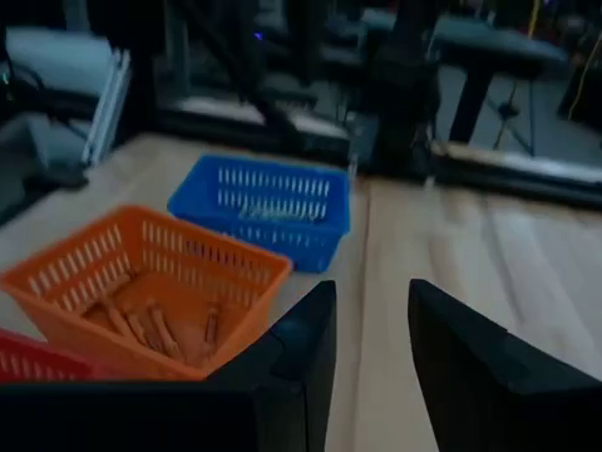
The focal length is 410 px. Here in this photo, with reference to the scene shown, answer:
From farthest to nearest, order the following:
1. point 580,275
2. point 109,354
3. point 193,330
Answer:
point 580,275
point 193,330
point 109,354

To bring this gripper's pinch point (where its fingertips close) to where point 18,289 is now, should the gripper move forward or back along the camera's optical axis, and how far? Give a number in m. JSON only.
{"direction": "forward", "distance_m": 0.139}

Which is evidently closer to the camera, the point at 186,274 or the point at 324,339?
the point at 324,339

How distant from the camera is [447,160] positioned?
601mm

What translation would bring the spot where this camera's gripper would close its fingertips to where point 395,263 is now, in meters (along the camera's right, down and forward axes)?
(0.076, 0.018, 0.296)

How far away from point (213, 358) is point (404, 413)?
132 mm

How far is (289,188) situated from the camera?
17.31 inches

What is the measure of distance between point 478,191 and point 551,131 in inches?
140.54

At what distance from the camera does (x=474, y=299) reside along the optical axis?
0.368 m

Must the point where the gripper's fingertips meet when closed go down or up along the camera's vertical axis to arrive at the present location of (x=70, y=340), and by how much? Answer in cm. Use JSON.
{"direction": "down", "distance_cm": 5.0}

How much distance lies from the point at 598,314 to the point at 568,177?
318 mm

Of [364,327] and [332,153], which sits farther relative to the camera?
[332,153]

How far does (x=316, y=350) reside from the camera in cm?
6.9

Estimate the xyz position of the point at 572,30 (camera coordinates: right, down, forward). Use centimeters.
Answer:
(286.4, -206.1, 407.1)

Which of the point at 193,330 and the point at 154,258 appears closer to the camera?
the point at 193,330

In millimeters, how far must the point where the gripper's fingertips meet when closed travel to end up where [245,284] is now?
224

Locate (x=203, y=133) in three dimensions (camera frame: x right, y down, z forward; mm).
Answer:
(-136, -130, 589)

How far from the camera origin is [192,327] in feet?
1.009

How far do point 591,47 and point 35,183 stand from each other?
5149 mm

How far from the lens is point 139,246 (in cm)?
34.1

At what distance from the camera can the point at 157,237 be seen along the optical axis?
1.083 ft

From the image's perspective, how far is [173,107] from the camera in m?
0.650

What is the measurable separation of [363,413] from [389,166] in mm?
366

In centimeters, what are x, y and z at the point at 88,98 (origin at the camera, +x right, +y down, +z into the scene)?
(-31.7, -19.0, 63.4)

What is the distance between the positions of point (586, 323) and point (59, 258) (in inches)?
17.10

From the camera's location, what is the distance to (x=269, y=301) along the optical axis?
10.92 inches

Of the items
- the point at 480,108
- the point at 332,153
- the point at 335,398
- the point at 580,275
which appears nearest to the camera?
the point at 335,398
